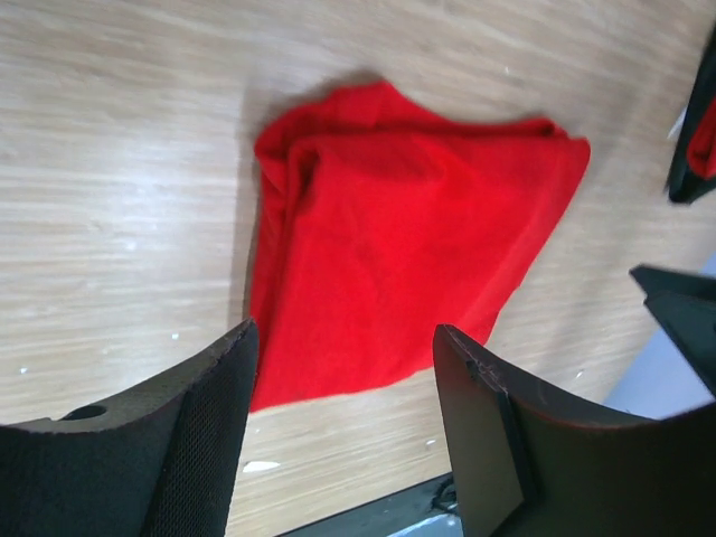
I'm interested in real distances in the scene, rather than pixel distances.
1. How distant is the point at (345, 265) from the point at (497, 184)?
Around 11.9 centimeters, point to point.
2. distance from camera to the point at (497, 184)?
29.7 centimeters from the camera.
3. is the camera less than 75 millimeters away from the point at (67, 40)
no
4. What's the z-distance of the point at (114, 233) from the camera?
Around 22.8 centimeters.
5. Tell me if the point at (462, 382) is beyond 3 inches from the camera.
yes
